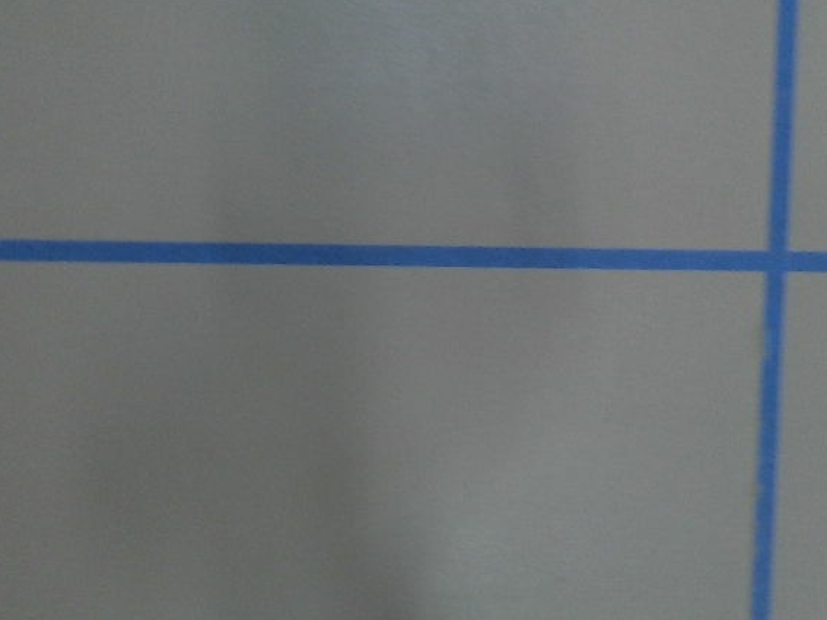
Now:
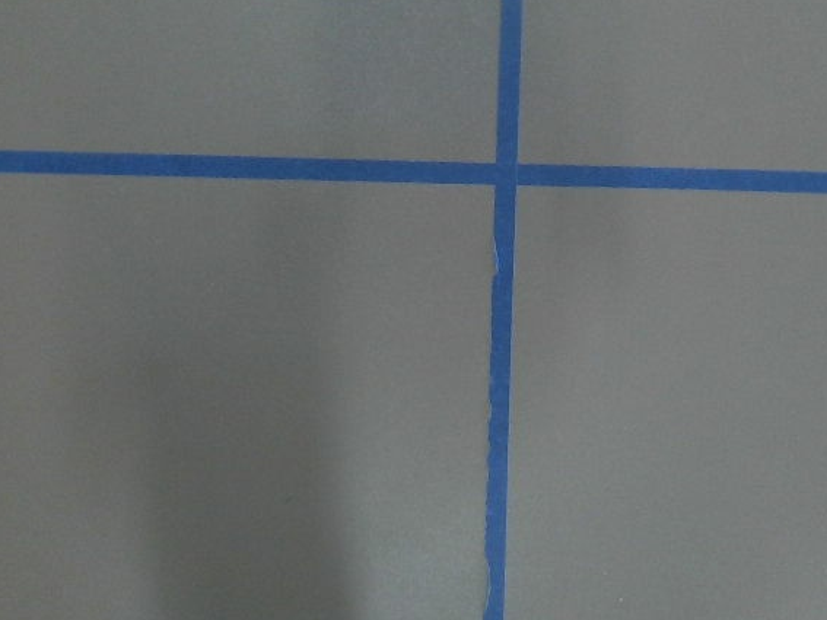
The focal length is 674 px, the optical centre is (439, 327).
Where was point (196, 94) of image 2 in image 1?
[481, 188]
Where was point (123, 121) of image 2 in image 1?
[412, 215]
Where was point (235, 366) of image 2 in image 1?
[516, 449]
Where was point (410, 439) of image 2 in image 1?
[682, 518]
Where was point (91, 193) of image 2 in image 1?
[381, 283]
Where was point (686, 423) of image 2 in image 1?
out of view
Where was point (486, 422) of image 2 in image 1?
[754, 500]
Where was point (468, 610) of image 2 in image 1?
out of view
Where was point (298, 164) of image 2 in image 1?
[577, 253]
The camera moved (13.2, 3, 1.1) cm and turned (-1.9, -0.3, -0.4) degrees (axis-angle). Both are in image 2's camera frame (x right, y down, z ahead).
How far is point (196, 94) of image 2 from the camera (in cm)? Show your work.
In image 1: (481, 188)
Lens distortion: small
Without the rotation = (481, 188) rotated by (1.9, 0.3, 0.4) degrees = (486, 165)
Parallax in x = 486 − 196 = 290 px
Pixels from centre = 486 − 439 = 47 px
Depth = (focal length × move right − pixels from centre × move ahead) / parallax = (674 × 13.2 − 47 × 1.1) / 290 = (8896.8 − 51.7) / 290 = 8845.1 / 290 = 30.5 cm
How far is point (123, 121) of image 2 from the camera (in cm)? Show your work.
In image 1: (412, 215)
Lens distortion: small
Without the rotation = (412, 215) rotated by (1.9, 0.3, 0.4) degrees = (416, 192)
Parallax in x = 416 − 123 = 293 px
Pixels from centre = 416 − 439 = -23 px
Depth = (focal length × move right − pixels from centre × move ahead) / parallax = (674 × 13.2 − (-23) × 1.1) / 293 = (8896.8 − (-25.3)) / 293 = 8922.1 / 293 = 30.5 cm
